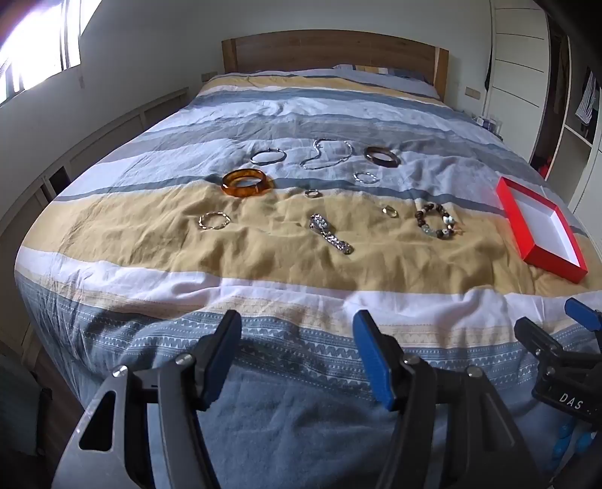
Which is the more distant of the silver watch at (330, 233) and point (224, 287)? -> The silver watch at (330, 233)
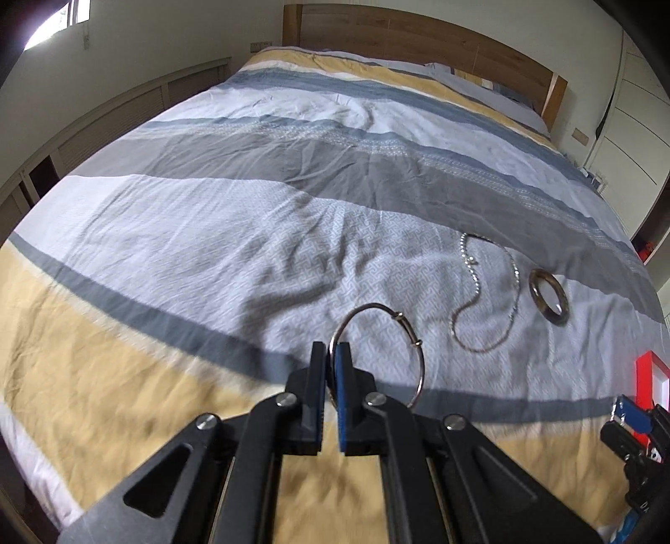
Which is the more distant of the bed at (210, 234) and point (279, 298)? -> The bed at (210, 234)
